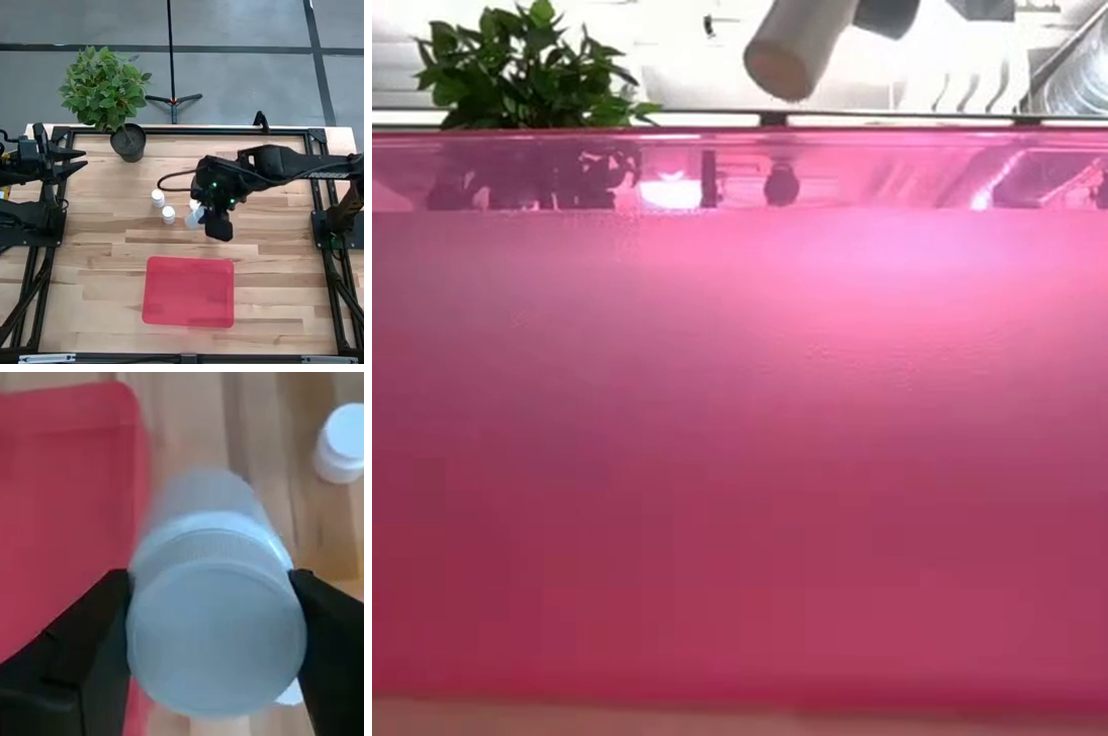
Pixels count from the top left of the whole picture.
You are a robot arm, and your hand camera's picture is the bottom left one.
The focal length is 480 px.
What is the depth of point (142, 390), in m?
0.404
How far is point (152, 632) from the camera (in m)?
0.090
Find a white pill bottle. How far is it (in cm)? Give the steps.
Pixel: (215, 615)
Opposite edges: (133, 593), (295, 593)
Apparent span = 295 - 133 = 162 px
Actual span ≈ 3.0 cm
Distance from the camera = focal length * actual span / apparent span = 480 * 3.0 / 162 = 8.9 cm
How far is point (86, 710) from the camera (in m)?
0.064
